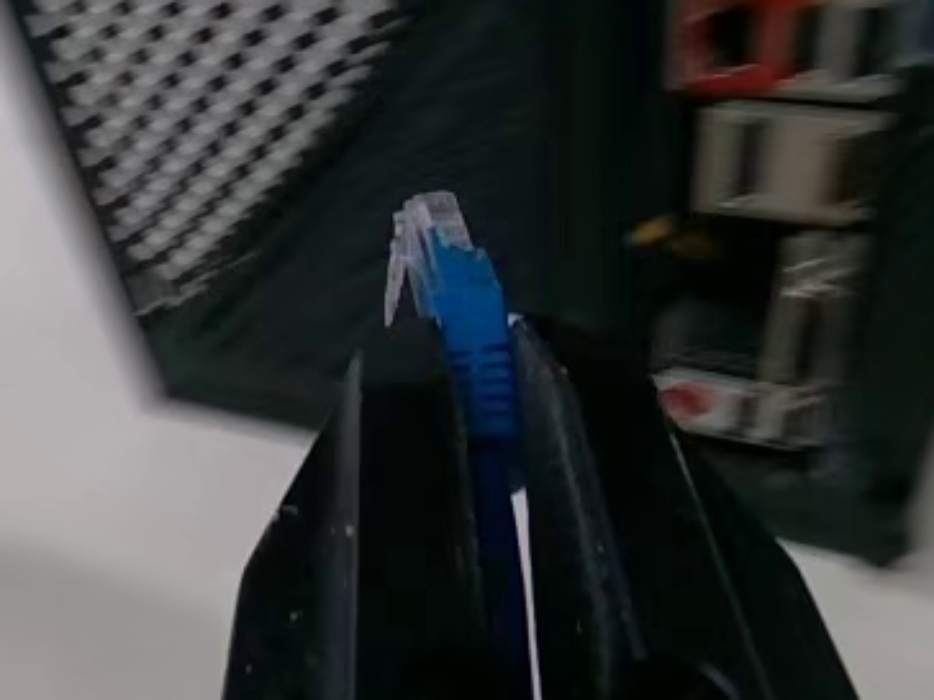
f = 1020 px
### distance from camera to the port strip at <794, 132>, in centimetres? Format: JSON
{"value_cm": 16}

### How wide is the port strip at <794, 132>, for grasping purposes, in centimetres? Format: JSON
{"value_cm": 3}

